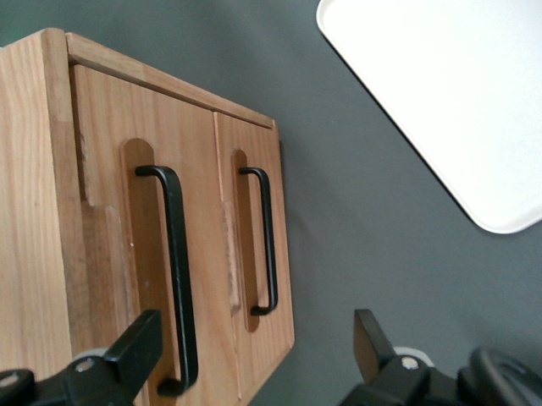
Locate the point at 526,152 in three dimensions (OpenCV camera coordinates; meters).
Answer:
(0.286, -0.058, 0.367)

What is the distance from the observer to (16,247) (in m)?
0.200

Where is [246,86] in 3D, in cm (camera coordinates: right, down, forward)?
(-4.5, -18.1, 50.5)

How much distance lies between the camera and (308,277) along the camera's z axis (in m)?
0.483

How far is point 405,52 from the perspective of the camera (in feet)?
1.348

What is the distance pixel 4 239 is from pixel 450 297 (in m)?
0.453

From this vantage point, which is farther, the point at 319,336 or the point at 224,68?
the point at 224,68

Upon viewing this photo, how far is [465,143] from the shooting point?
39.0 cm

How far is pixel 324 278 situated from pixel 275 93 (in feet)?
0.929

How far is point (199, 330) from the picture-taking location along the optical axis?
0.929ft

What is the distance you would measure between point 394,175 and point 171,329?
1.064 feet

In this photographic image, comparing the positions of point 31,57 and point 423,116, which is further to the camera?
point 423,116

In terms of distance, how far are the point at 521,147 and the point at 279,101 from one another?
0.311m

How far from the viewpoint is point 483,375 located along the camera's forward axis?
88 millimetres

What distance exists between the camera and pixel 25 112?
190 mm

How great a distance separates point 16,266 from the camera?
7.89 inches

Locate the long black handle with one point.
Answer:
(177,276)

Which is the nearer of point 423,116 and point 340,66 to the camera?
point 423,116
